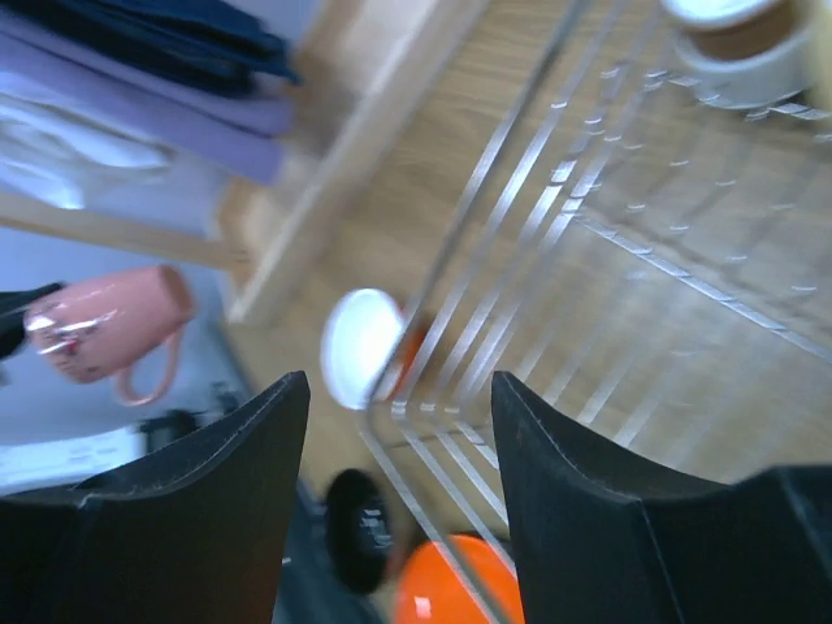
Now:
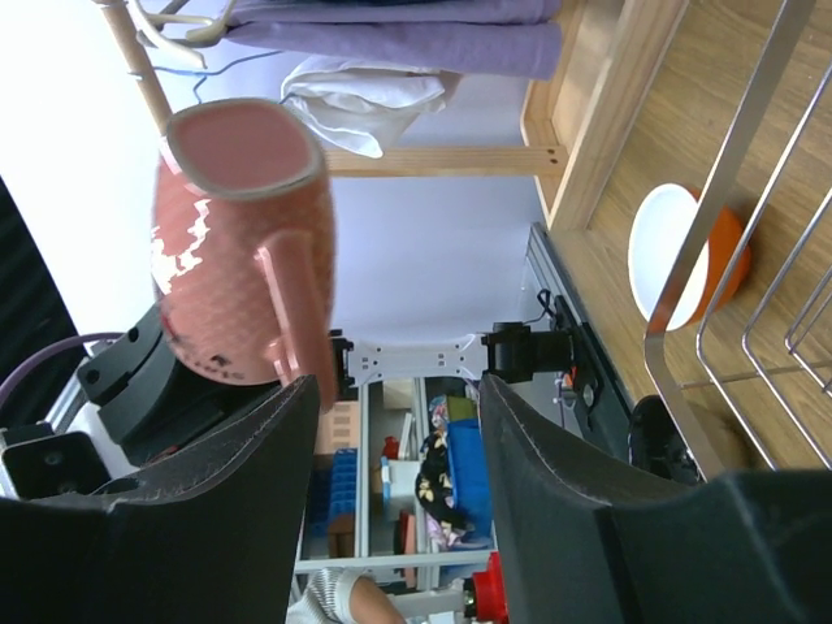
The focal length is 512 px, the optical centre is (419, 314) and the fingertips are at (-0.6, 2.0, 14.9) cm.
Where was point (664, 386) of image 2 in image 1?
[375, 447]
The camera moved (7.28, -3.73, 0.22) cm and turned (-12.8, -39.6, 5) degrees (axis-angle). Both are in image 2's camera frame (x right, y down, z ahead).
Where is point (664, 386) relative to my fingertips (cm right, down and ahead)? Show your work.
Match in image 1: (375, 447)
Lens distortion: small
Corrected for the turn = (375, 447) rotated by (12.8, 39.6, -5) degrees = (779, 326)
Shift in x = 779 - 664 = 115 px
Pixels from centre = 779 - 419 = 360 px
Depth = (focal length · move right - pixels from centre · move ahead) / shift = (512 · 7.28 - 360 · 0.22) / 115 = (3727.36 - 79.2) / 115 = 3648.16 / 115 = 31.7 cm
Right of the camera = (x - centre x) · depth / focal length = (664 - 419) · 31.7 / 512 = 15.2 cm
Down from the camera = (y - centre y) · depth / focal length = (386 - 314) · 31.7 / 512 = 4.5 cm
Offset = (right, down, depth) - fingertips = (15.2, 4.5, 31.7) - (-0.6, 2.0, 14.9) = (15.8, 2.5, 16.8) cm
Between the fingers? no
